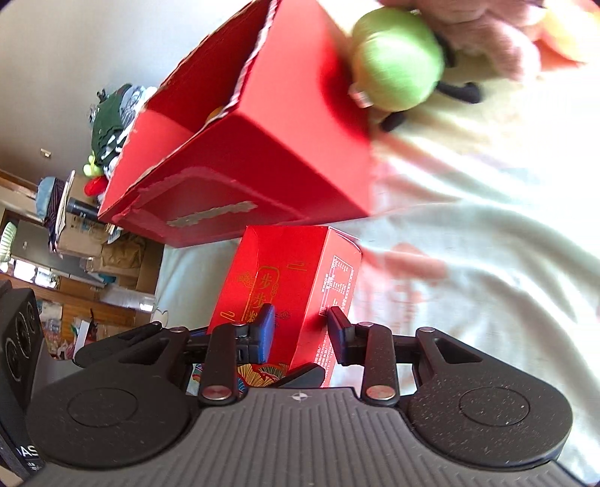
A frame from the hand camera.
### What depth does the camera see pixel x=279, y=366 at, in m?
Roughly 0.133 m.

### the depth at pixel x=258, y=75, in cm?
Roughly 12.0 cm from the viewpoint.

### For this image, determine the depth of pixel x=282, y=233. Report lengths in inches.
It's roughly 6.8 in from the lens.

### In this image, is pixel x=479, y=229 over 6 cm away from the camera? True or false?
True

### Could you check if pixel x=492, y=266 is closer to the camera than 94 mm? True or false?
False

